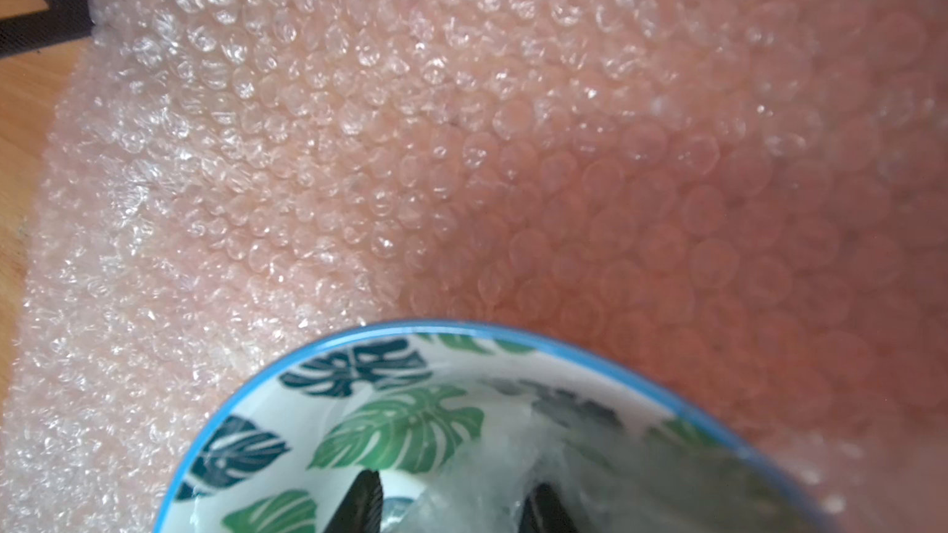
**Question:** If the bubble wrap at (x=666, y=129) were pushed to the left in the image, would it end up nearer the photo's centre?
**Answer:** yes

**Question:** If I add a logo on one half, which half makes it overlap the part of the bubble wrap at (x=666, y=129), right or left?
**Answer:** right

